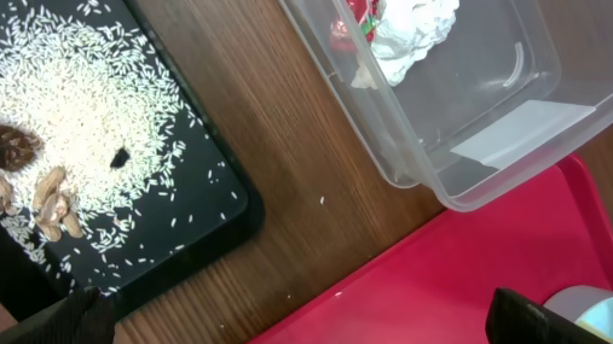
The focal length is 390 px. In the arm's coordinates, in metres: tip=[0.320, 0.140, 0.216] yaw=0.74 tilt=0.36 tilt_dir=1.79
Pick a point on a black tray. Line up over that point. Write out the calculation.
Black tray: at (27, 287)
Where the gripper would land: (246, 172)
Offset right in the image ≈ -0.166 m
Offset up in the image ≈ -0.085 m
Image right, in the arm's axes = (cos(yaw), sin(yaw)) = (cos(0.74), sin(0.74)) = (0.738, 0.674)
Image up, in the arm's axes = (-sin(yaw), cos(yaw)) = (-0.674, 0.738)
Move = offset right · image right + offset up · image up = -0.166 · (0.738, 0.674) + (-0.085) · (-0.674, 0.738) = (-0.065, -0.175) m
Target = tip + move = (0.320, 0.140) + (-0.065, -0.175) = (0.255, -0.035) m
Length of the move = √((-0.065)² + (-0.175)²) = 0.187 m
Lined up before moving (within 0.02 m)? 0.187 ≥ 0.02, so no
